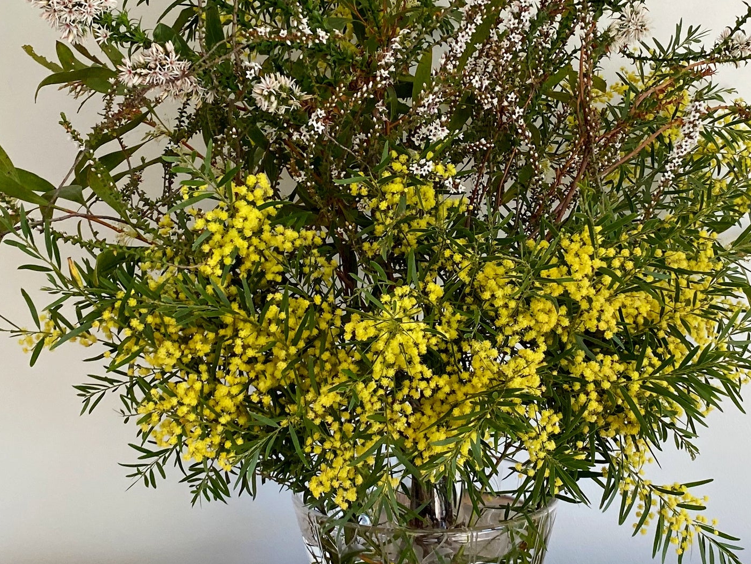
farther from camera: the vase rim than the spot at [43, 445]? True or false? false
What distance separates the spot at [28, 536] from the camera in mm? It's about 1145 mm away.
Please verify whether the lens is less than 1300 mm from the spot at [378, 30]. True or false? true
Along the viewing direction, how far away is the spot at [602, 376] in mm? The camera is 756 mm from the spot at [602, 376].
